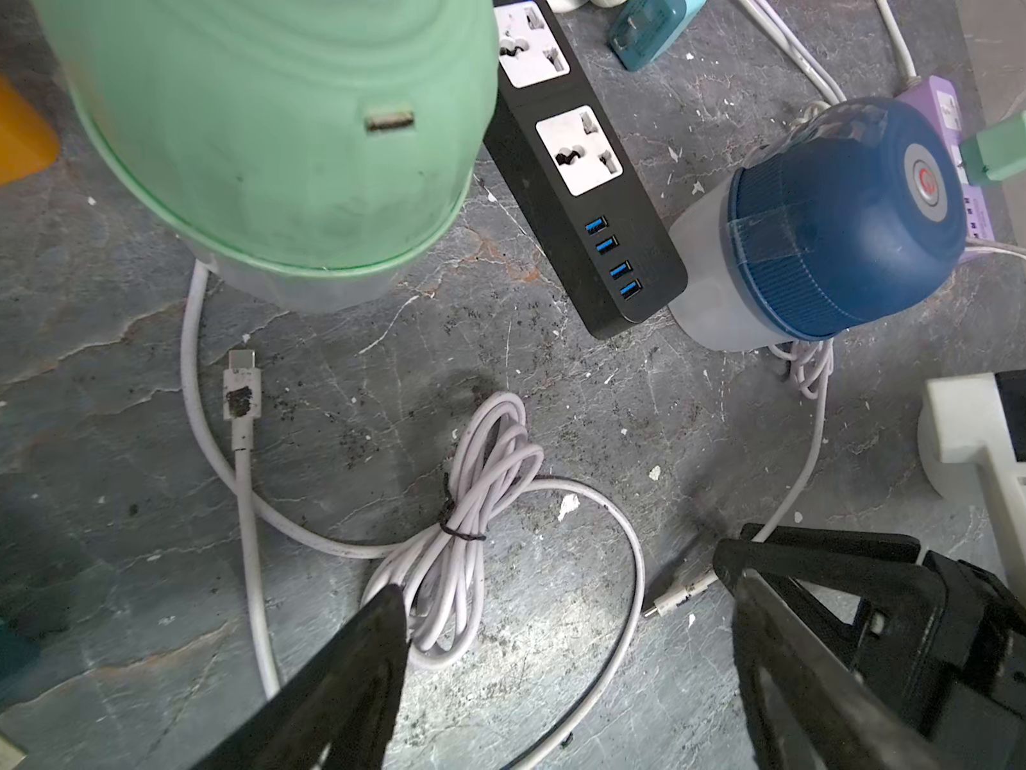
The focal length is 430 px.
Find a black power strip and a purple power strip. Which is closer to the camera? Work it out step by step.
Black power strip: pixel (553, 142), depth ≈ 19.0 cm
Purple power strip: pixel (933, 97), depth ≈ 38.4 cm
Compare the depths: 19.0 < 38.4
Closer: black power strip
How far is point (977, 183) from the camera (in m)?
0.386
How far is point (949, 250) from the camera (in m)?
0.162
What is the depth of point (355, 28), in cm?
7.3
